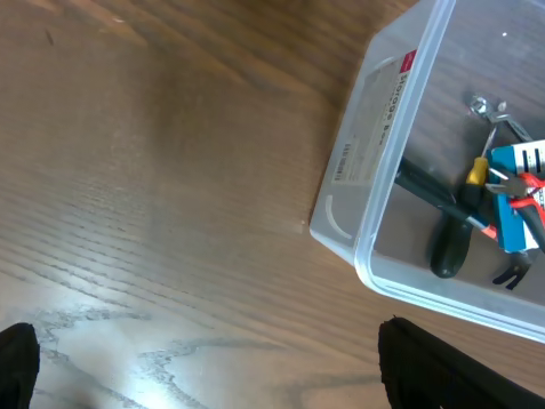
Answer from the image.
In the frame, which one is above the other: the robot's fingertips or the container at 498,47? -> The container at 498,47.
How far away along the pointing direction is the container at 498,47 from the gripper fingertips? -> 25.4 cm.
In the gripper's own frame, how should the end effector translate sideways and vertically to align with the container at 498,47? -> Right: 22.5 cm, up: 5.7 cm.
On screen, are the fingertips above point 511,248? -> No.
